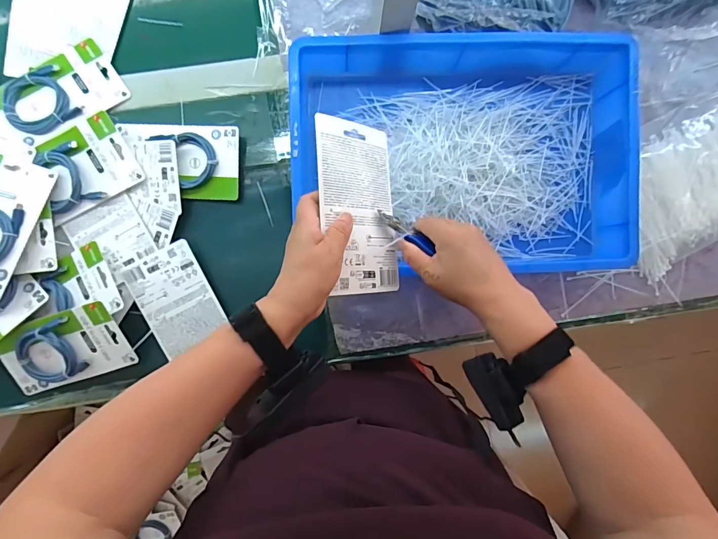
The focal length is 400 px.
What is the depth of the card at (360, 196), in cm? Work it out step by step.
Edge pixels: (344, 119), (359, 294)
Physical size: about 18.4 cm
Apparent size = sqrt((359 - 344)^2 + (294 - 119)^2) = 176 px
Depth = focal length * physical size / apparent size = 400 * 18.4 / 176 = 41.8 cm
